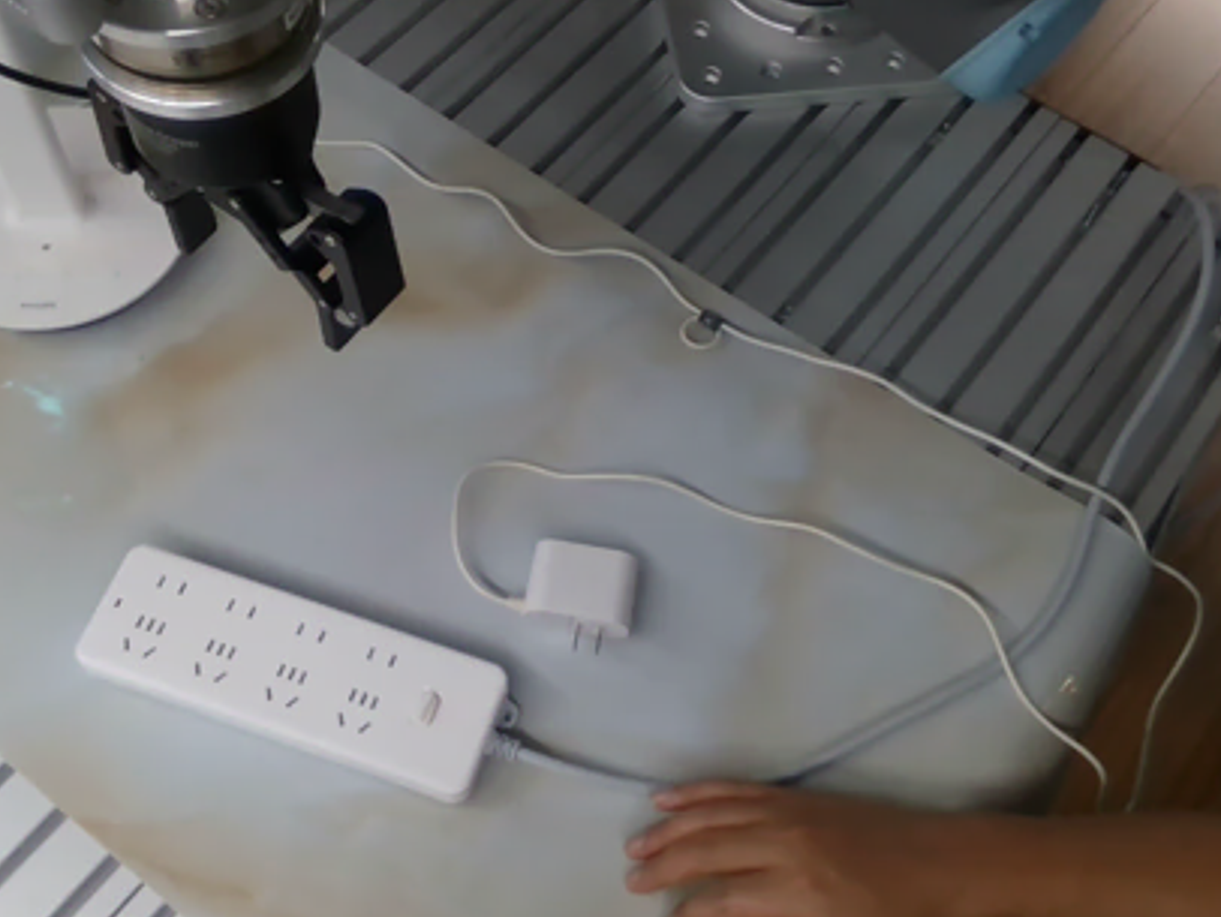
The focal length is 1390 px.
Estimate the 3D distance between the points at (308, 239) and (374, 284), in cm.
3.3
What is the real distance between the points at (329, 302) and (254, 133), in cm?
9.5
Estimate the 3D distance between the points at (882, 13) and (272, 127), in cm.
54.3
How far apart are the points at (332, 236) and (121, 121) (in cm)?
12.3
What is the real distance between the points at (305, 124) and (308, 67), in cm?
2.3
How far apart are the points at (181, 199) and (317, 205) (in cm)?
11.2
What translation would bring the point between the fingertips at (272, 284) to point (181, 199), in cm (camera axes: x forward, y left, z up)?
-1.7, 3.8, 3.7
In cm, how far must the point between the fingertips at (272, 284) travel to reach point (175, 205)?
5.6
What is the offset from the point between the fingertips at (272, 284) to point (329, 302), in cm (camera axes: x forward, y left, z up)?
-6.0, -3.5, -1.3
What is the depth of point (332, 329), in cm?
61.3
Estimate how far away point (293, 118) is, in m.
0.524
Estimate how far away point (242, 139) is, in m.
0.513
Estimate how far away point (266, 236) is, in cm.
56.8
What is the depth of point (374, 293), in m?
0.580
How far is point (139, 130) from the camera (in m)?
0.521
